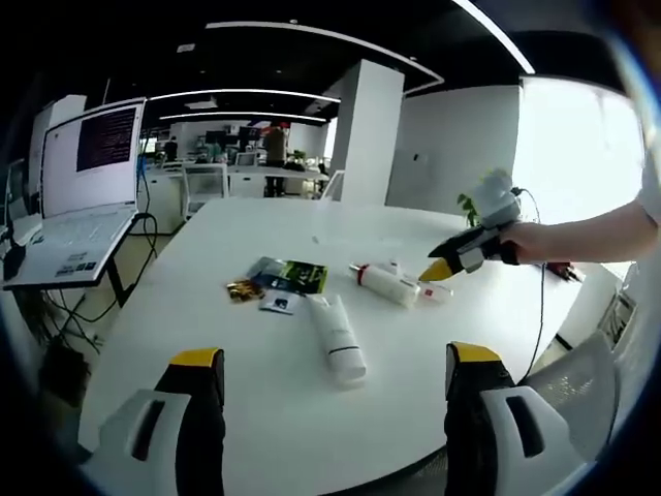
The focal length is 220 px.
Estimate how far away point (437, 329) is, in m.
0.348
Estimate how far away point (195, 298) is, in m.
0.332
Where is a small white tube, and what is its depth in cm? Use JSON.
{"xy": [343, 351], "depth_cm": 25.3}
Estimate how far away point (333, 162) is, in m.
3.197
